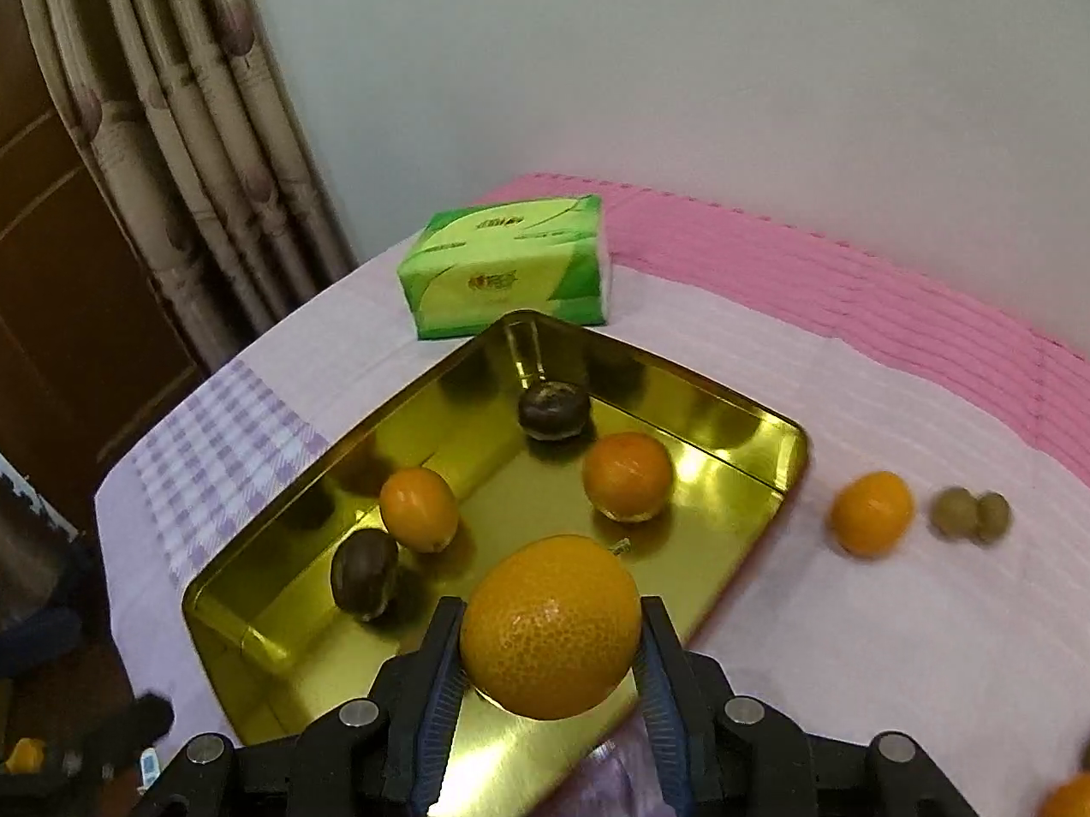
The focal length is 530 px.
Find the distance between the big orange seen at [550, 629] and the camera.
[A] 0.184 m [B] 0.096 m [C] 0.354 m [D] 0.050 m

B

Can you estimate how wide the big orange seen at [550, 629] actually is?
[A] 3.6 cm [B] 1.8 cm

A

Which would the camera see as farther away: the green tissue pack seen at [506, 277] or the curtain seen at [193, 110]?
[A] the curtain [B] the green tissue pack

A

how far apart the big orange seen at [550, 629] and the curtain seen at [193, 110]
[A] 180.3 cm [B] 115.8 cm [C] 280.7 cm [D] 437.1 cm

B

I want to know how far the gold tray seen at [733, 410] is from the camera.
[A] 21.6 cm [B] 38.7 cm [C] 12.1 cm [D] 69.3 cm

A

